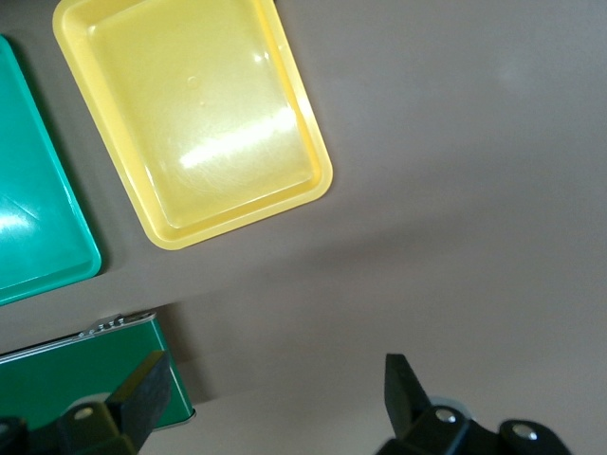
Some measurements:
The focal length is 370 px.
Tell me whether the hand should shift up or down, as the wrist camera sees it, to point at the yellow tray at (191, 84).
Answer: up
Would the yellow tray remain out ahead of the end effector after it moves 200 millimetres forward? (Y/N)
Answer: Y.
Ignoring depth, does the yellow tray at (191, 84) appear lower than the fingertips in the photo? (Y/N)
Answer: N.
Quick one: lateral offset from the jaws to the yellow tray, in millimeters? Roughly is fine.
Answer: left by 137
